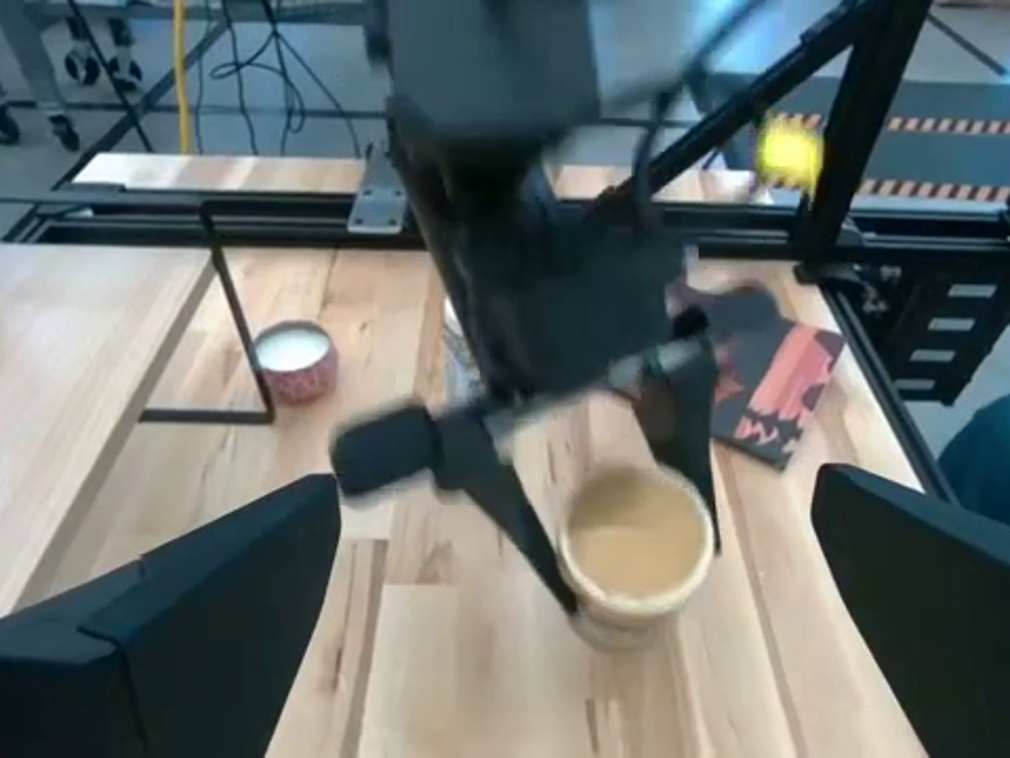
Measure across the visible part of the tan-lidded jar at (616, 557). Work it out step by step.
Physical size ≈ 5.8 cm
Edge pixels: (560, 563), (715, 547)
Apparent size = √((715 − 560)² + (563 − 547)²) = 156 px
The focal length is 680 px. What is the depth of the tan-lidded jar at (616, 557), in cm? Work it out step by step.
Distance from the camera = focal length × physical size / apparent size = 680 × 5.8 / 156 = 25.3 cm
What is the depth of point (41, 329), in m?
0.34
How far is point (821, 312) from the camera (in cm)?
61.3
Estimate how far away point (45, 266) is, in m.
0.38
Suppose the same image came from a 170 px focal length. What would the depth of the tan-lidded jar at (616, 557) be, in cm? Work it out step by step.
Distance from the camera = focal length × physical size / apparent size = 170 × 5.8 / 156 = 6.3 cm
